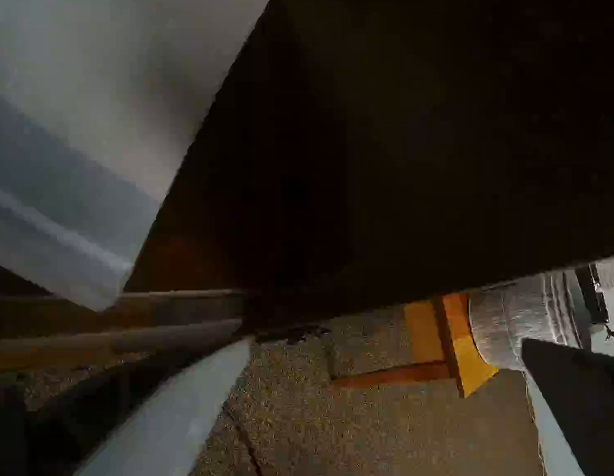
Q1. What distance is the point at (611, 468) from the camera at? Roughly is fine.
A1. roughly 0.06 m

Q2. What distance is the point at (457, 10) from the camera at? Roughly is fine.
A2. roughly 0.14 m

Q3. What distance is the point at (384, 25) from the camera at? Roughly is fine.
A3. roughly 0.17 m

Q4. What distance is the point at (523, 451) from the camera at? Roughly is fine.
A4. roughly 2.17 m

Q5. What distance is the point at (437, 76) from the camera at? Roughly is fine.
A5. roughly 0.14 m

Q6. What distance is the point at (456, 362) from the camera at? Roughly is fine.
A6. roughly 0.94 m

